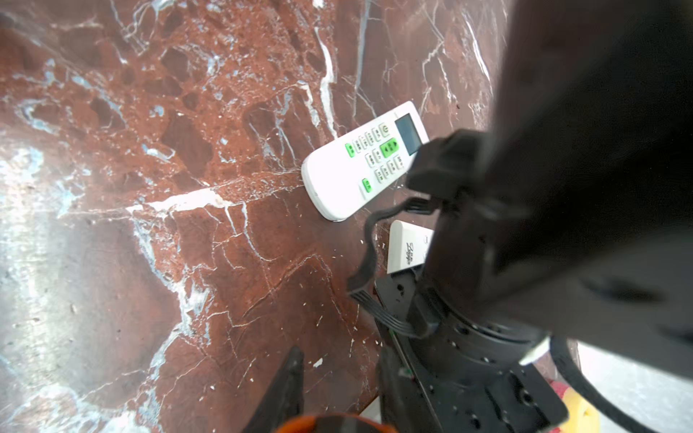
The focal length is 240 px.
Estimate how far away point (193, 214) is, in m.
0.153
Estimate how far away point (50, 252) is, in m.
0.119
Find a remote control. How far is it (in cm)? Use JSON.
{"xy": [347, 170], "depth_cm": 19.6}
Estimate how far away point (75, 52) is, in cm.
13.1
